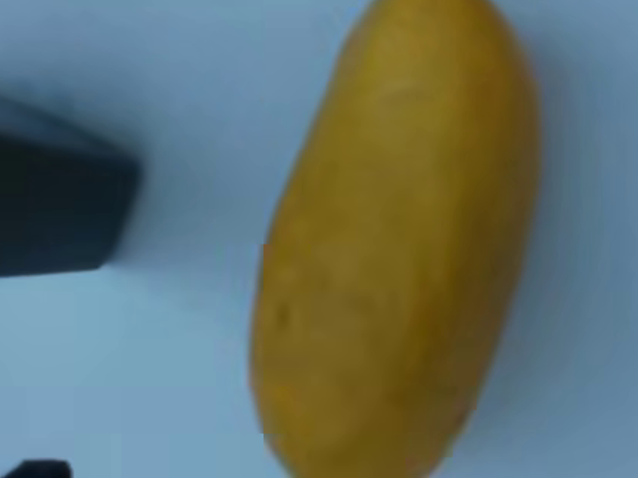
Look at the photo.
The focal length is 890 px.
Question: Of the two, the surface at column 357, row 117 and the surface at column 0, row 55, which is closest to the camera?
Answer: the surface at column 357, row 117

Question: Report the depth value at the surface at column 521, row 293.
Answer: around 23 centimetres

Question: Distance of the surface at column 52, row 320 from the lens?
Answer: around 26 centimetres

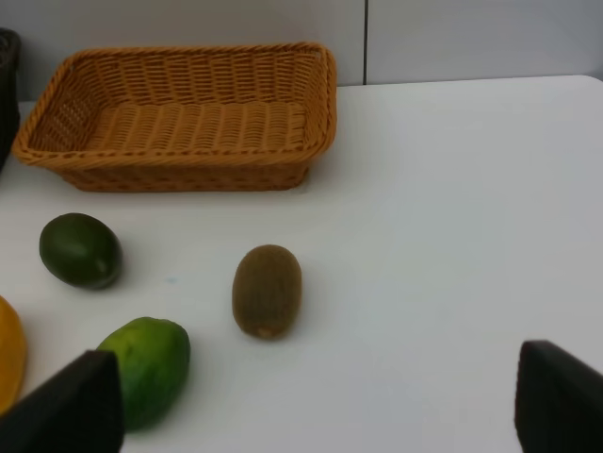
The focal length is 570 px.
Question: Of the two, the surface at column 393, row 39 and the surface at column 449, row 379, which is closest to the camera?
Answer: the surface at column 449, row 379

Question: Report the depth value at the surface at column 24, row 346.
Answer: around 44 centimetres

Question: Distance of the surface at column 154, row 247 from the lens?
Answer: around 52 centimetres

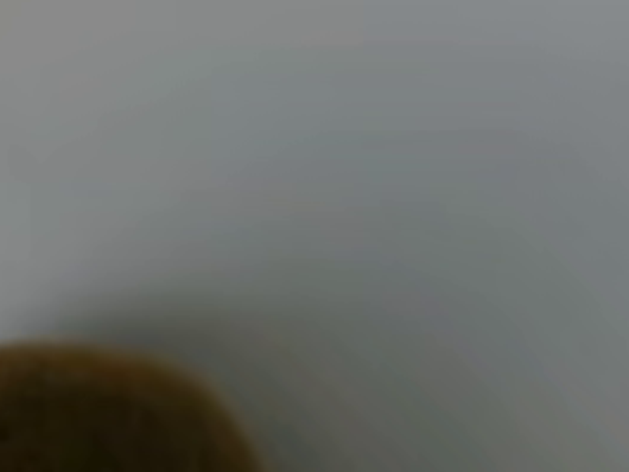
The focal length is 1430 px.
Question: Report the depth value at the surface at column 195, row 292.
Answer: around 18 centimetres

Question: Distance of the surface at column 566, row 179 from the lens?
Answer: around 18 centimetres

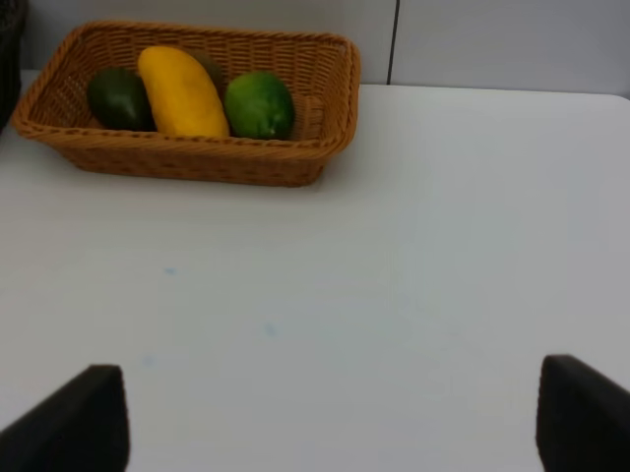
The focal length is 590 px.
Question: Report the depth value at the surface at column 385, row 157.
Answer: around 58 centimetres

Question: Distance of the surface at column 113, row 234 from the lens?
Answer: around 50 centimetres

